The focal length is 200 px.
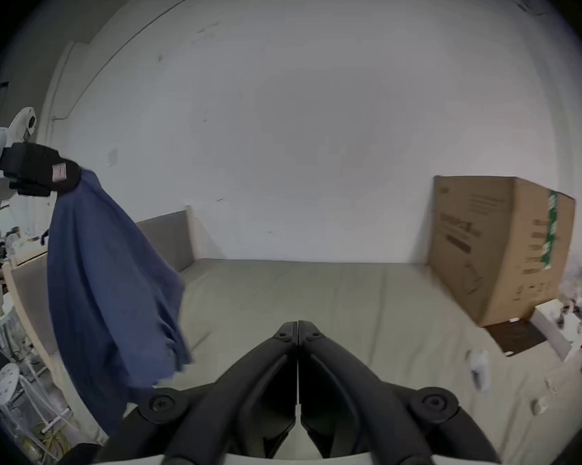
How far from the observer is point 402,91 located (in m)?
0.77

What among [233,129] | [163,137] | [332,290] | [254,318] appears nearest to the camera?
[254,318]

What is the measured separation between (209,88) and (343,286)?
145.5 centimetres

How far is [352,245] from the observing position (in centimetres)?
106.2

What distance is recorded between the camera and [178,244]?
1.13 m

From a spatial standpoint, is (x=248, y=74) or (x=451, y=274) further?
(x=248, y=74)

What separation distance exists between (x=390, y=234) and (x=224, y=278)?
36.43 inches

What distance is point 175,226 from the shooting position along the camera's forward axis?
3.634 feet

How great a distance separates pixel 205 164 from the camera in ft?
3.80

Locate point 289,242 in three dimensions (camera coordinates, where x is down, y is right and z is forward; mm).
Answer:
(56, -10, 1148)

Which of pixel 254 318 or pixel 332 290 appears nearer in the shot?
pixel 254 318

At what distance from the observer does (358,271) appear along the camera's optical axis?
0.94 meters

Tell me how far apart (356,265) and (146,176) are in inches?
67.88

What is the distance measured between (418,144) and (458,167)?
0.28 m

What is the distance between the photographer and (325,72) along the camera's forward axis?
849 mm

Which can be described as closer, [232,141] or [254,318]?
[254,318]

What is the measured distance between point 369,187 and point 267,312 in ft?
2.58

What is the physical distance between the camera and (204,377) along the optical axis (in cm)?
37.4

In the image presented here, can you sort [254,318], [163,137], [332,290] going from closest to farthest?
[254,318]
[332,290]
[163,137]

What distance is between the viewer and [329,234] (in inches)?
42.48

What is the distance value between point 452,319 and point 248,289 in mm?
831

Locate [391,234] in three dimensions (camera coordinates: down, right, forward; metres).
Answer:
(0.005, 0.554, 0.993)

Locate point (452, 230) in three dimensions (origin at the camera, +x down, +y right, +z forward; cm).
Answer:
(-2.2, 73.4, 69.7)
